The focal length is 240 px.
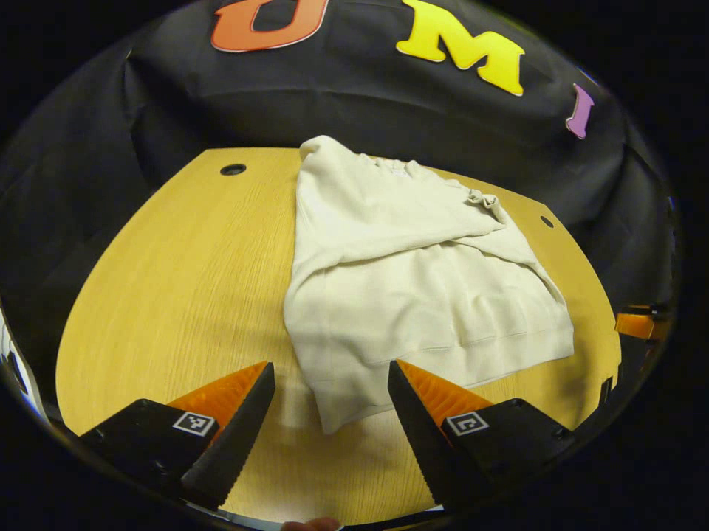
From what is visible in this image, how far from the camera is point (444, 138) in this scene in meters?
0.469

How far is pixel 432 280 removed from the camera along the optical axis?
9.62 inches

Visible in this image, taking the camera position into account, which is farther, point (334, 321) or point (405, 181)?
point (405, 181)

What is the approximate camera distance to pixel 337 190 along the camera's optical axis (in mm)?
283

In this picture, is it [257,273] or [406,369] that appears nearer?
[406,369]

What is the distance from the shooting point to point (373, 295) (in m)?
0.233

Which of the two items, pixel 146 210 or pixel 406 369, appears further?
pixel 146 210

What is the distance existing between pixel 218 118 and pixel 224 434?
0.643m

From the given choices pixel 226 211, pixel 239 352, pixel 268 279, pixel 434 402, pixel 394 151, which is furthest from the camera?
pixel 394 151

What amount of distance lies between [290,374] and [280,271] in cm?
12.3

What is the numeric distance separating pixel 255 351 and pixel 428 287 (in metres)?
0.185

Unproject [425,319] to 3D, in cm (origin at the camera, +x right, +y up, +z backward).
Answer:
(6.8, -5.8, -21.1)

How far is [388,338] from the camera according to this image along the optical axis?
198 mm

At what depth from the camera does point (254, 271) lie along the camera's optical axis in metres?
0.241

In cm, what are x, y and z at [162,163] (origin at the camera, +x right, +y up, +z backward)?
(-52.6, 33.3, -43.2)

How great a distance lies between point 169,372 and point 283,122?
22.36 inches

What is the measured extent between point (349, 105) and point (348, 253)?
415mm

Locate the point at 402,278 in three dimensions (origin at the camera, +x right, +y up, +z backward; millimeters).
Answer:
(52, -15, -248)

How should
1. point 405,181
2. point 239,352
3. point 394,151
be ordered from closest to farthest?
point 239,352 < point 405,181 < point 394,151

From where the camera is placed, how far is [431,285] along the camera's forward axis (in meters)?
0.240

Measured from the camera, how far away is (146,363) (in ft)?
0.466

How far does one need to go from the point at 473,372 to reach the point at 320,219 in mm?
257

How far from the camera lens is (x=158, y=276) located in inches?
8.23
